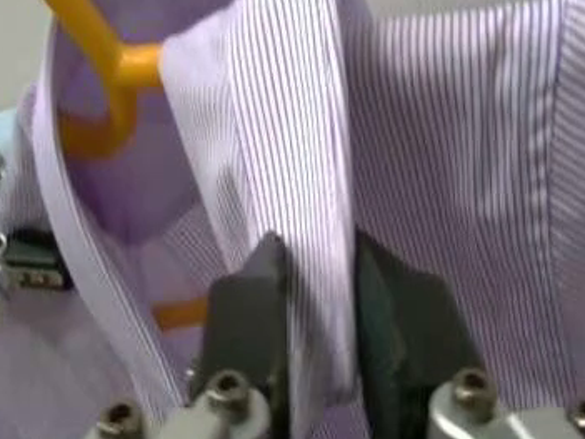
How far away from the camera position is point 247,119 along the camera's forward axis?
0.482 ft

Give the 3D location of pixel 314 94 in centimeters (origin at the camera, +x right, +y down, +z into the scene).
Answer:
(0.5, -2.3, 13.8)

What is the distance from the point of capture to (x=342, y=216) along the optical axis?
12.9cm

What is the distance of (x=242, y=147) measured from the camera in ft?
0.482

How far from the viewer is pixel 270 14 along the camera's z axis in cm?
14.8

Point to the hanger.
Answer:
(79, 30)

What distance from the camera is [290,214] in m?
0.137

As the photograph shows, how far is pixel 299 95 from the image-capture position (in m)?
0.140

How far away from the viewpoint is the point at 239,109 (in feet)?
0.487

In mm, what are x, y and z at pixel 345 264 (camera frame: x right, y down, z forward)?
(12, 8, 127)

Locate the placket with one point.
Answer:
(304, 174)

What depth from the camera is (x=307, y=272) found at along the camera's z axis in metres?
0.132
